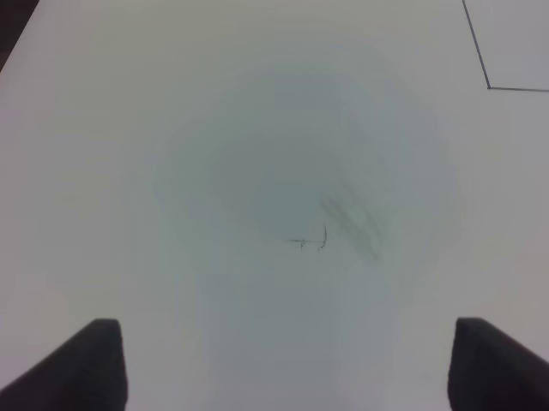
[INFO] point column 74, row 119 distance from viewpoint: 46.4 centimeters.
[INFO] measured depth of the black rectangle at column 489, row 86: 49.3 centimeters.
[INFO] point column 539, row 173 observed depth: 43.8 centimeters.
